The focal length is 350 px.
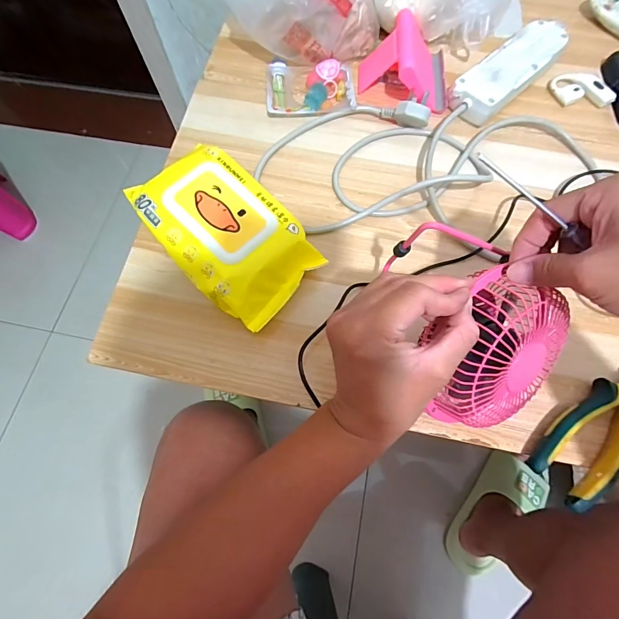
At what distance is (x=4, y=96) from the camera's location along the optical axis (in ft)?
4.12

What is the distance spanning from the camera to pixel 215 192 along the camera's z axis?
1.021 feet

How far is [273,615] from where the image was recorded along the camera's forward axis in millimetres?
297

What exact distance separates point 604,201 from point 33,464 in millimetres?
1163

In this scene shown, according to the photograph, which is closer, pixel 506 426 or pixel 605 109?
pixel 506 426

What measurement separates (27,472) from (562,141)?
1.23 metres

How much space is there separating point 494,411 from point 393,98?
0.37 metres

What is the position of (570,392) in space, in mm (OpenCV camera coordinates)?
(233, 74, 316)

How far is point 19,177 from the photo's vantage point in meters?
1.06

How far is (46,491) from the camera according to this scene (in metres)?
0.91

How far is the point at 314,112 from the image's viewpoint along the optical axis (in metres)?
0.40

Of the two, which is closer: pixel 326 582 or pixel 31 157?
pixel 326 582

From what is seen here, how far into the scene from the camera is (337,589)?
2.218ft

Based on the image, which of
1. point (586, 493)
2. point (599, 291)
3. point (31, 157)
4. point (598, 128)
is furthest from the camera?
point (31, 157)

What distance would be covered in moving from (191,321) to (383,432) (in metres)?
0.22

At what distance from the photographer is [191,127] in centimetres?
41.0

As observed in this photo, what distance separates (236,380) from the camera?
0.32 meters

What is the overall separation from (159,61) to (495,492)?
115.8 centimetres

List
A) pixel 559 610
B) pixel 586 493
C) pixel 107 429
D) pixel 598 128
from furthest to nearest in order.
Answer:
pixel 107 429 > pixel 598 128 > pixel 559 610 > pixel 586 493

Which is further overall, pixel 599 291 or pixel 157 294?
pixel 157 294

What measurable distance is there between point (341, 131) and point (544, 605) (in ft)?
1.71

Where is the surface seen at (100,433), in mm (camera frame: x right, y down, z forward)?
(-576, 342, 976)

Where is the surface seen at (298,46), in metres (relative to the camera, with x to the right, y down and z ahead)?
(-0.013, -0.304, 0.408)
